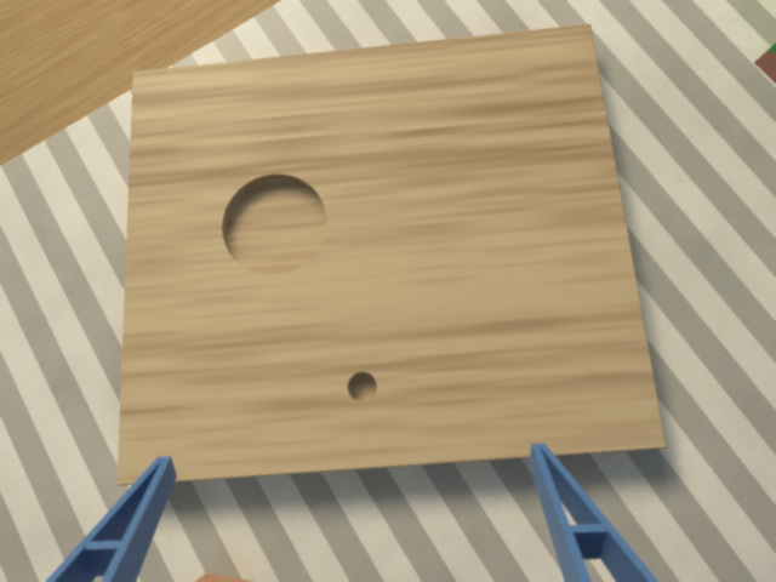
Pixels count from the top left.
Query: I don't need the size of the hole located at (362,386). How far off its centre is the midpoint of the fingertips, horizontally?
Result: 0.021 m
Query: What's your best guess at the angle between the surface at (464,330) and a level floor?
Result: 0°
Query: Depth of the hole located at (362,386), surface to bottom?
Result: 0.005 m
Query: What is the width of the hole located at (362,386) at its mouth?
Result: 0.010 m
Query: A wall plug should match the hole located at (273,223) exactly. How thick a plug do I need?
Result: 0.040 m
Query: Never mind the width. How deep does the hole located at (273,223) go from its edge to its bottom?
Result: 0.005 m
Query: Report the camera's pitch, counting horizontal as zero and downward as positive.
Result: 77°
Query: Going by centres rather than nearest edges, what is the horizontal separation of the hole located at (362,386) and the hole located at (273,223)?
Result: 0.071 m
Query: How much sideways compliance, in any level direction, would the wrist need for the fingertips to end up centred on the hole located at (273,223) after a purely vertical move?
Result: 0.091 m
